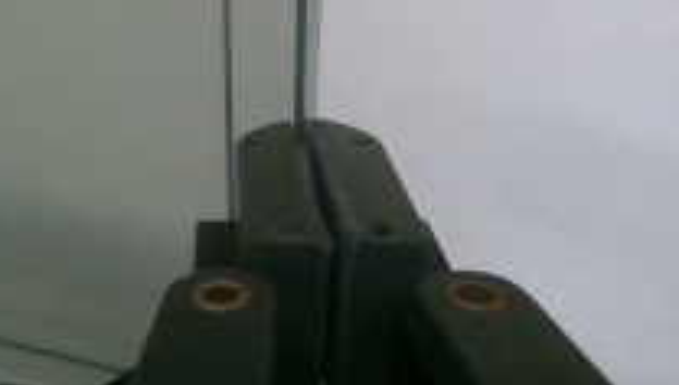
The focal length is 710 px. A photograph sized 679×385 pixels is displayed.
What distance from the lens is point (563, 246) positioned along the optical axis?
0.20m

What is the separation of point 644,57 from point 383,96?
0.07 meters

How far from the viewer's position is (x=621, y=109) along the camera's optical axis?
0.695 feet

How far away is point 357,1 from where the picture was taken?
233mm

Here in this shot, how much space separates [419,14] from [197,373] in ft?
0.61

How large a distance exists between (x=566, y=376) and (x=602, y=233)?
0.14 m

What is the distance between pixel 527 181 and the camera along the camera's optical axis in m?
0.20

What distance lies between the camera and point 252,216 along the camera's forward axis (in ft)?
0.28

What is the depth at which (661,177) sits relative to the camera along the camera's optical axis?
20.3 cm

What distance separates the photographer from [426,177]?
20.7 cm

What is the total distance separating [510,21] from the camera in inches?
8.89

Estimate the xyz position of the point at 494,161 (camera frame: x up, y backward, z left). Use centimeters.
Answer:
(0.9, -20.8, -4.3)

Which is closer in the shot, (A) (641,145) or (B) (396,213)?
(B) (396,213)

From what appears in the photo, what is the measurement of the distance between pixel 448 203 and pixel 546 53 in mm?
57

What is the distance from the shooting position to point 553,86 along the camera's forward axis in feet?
0.71

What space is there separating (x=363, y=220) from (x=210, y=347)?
0.085 ft

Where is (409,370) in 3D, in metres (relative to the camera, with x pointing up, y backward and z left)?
(-0.019, -0.079, -0.007)

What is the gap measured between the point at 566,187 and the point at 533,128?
0.064ft

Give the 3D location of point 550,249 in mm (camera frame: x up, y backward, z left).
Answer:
(-15, -197, -54)
